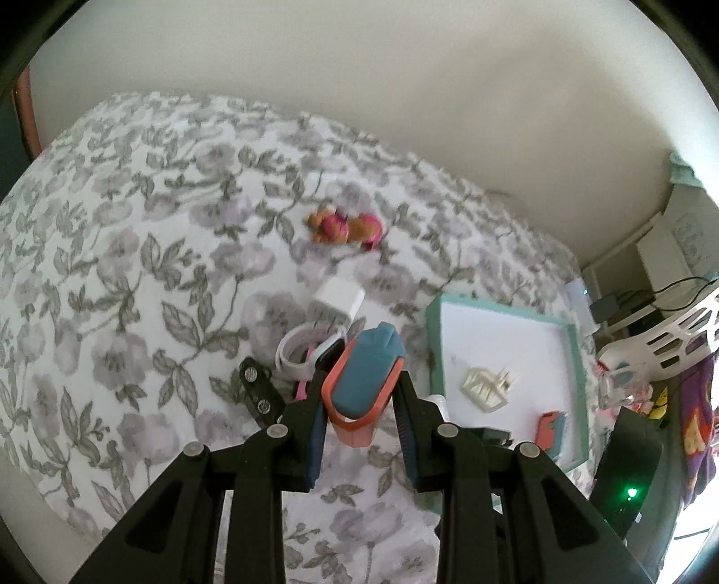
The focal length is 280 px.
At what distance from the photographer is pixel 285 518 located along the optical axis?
0.179 m

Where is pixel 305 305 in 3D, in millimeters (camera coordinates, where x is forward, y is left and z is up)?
(267, 51, 3)

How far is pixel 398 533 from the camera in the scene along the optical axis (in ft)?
0.649

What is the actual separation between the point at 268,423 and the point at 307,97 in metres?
0.526

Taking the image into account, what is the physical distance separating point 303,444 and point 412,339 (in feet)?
0.744

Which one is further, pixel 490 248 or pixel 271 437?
pixel 490 248

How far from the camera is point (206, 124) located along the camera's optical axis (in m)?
0.334

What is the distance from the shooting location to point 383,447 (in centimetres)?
23.3

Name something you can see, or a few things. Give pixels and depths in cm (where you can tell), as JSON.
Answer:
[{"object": "white charger", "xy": [337, 303], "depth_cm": 23.8}, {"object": "white basket", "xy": [674, 328]}]

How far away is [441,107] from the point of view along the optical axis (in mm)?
381

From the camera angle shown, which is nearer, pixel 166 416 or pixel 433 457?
pixel 433 457

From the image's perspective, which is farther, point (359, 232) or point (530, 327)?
point (530, 327)

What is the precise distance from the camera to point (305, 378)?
0.706 feet

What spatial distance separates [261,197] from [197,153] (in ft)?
0.477

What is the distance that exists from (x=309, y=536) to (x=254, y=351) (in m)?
0.177

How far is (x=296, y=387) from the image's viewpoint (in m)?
0.226

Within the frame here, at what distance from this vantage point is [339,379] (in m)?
0.108

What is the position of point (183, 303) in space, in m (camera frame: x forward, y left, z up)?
(0.227, 0.167, 0.005)
